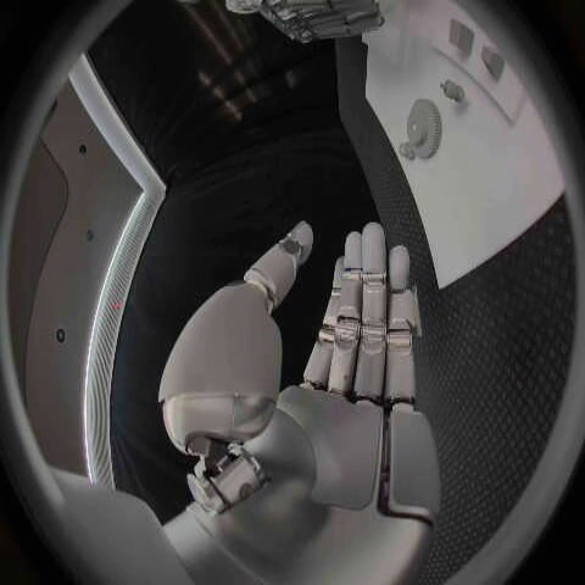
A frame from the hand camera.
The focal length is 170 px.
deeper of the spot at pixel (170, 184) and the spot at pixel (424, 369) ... spot at pixel (170, 184)
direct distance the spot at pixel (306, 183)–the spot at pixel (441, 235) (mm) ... 982
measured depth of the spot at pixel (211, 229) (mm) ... 1014
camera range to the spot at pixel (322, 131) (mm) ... 1092
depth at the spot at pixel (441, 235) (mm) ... 135
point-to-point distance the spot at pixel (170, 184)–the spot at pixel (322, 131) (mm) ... 1597
